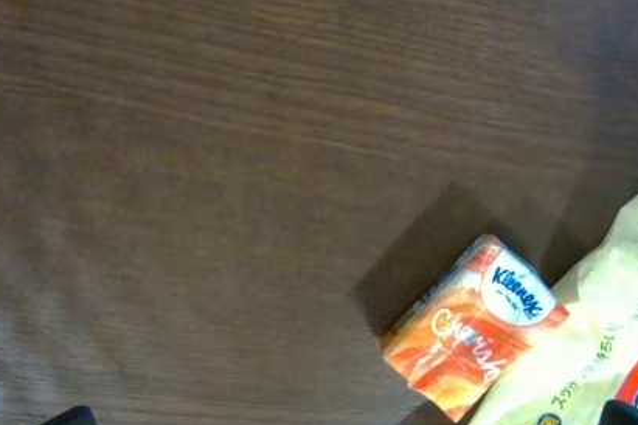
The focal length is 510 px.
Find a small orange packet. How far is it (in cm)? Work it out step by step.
Position in the image: (452, 343)
Opposite edges: (412, 388), (531, 268)
Apparent span = sqrt((531 - 412)^2 + (388 - 268)^2) = 169 px
True span ≈ 7.7 cm
Depth = focal length * true span / apparent span = 510 * 7.7 / 169 = 23.2 cm
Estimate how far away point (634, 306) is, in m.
0.227
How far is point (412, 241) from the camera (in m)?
0.249
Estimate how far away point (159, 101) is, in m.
0.230
